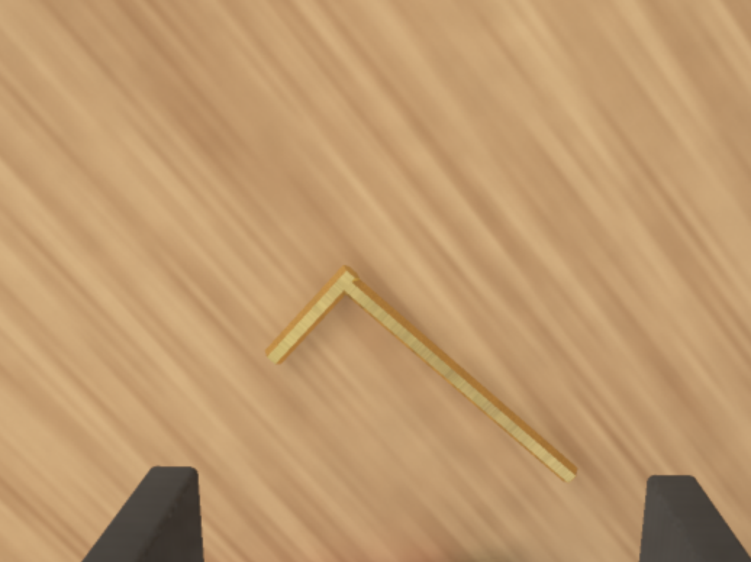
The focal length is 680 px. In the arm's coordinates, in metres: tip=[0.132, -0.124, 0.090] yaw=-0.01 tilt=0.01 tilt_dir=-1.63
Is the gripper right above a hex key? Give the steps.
Hex key: at (424, 351)
Spot straight below the gripper: (423, 391)
Error right in the picture ≈ 0.000 m
Error up in the picture ≈ 0.011 m
Picture right, in the arm's axes = (cos(yaw), sin(yaw)) = (cos(-0.01), sin(-0.01)) = (1.000, -0.010)
Picture up, in the arm's axes = (-sin(yaw), cos(yaw)) = (0.010, 1.000)
Move = error right * picture right + error up * picture up = 0.000 * (1.000, -0.010) + 0.011 * (0.010, 1.000) = (0.000, 0.011) m
Goal = tip + move = (0.132, -0.124) + (0.000, 0.011) = (0.132, -0.113) m
Length of the move = sqrt(0.000^2 + 0.011^2) = 0.011 m
Lined up (within 0.02 m)? 0.011 < 0.02, so yes
